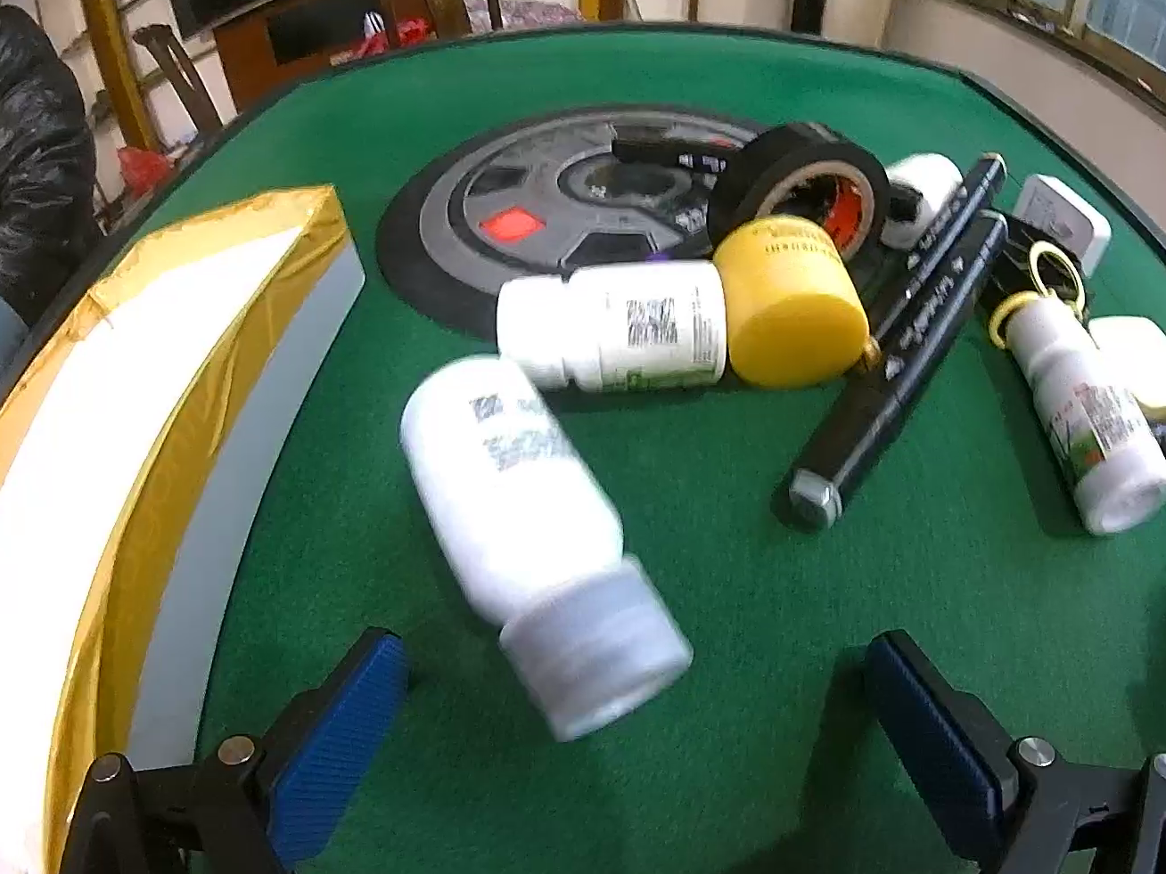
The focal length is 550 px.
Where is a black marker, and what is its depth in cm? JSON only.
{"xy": [870, 411], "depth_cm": 12.0}
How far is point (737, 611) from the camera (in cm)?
10.9
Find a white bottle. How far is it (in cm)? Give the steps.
Location: (618, 326)
Opposite edges: (496, 331), (724, 321)
Size in pixels = √((724 − 496)² + (331 − 321)²) = 228 px
Physical size ≈ 5.4 cm
Depth = focal length × physical size ÷ size in pixels = 550 × 5.4 ÷ 228 = 13.0 cm
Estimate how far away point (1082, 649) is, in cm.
10.0
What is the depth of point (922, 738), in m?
0.075
